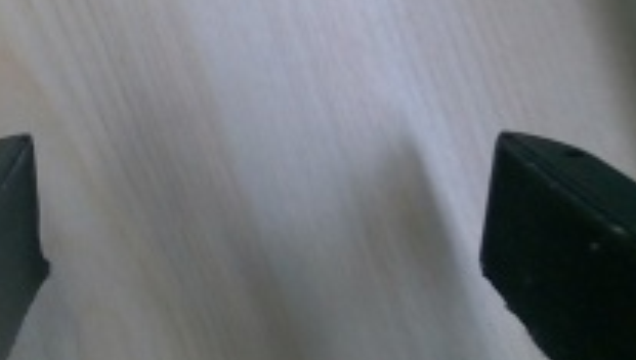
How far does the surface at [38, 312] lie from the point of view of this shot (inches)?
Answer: Approx. 4.8 in
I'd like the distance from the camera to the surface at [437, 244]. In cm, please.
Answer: Approx. 13.1 cm
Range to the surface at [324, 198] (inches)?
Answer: Approx. 5.1 in
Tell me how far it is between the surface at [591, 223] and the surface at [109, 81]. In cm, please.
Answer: Approx. 8.4 cm
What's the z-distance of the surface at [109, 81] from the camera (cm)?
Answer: Approx. 12.2 cm
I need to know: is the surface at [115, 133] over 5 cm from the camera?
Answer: Yep
